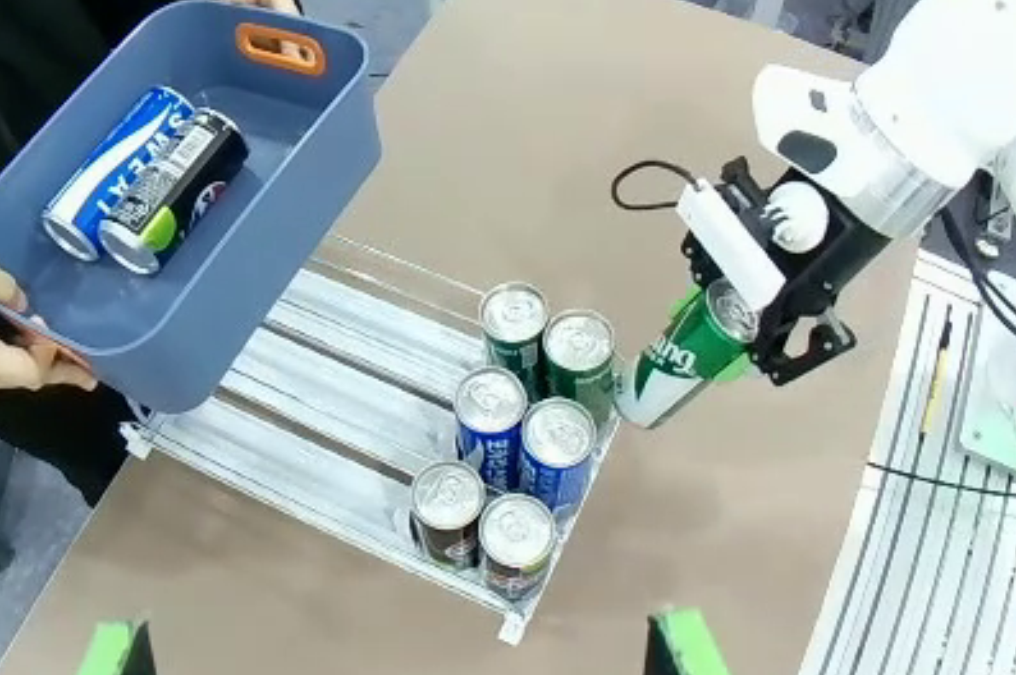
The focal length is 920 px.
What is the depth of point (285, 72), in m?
0.655
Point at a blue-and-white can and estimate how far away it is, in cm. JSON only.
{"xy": [147, 134], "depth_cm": 61.0}
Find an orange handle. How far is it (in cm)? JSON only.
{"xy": [293, 52], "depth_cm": 63.7}
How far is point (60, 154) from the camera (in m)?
0.607
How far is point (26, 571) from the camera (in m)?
1.674
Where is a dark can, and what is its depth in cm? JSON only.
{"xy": [180, 185], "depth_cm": 59.2}
